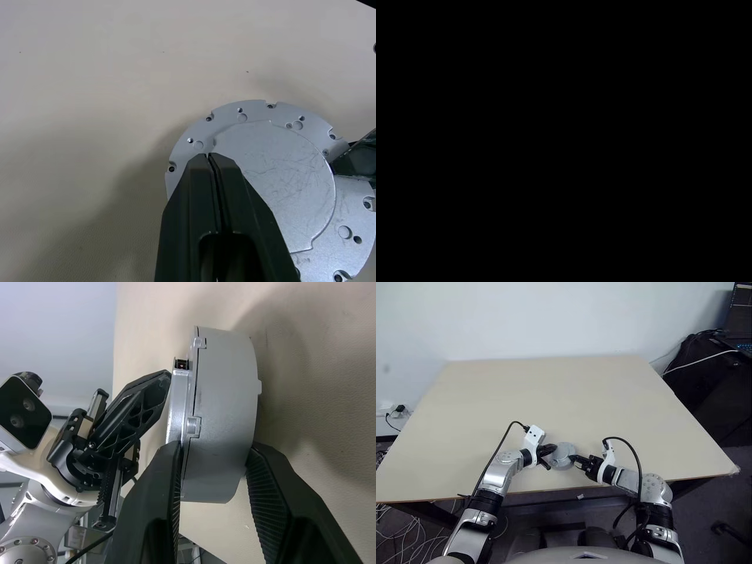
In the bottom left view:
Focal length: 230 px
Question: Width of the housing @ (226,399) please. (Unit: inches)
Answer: 1.3 inches

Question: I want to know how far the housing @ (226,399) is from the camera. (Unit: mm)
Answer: 83 millimeters

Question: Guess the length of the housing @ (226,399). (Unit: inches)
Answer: 2.9 inches

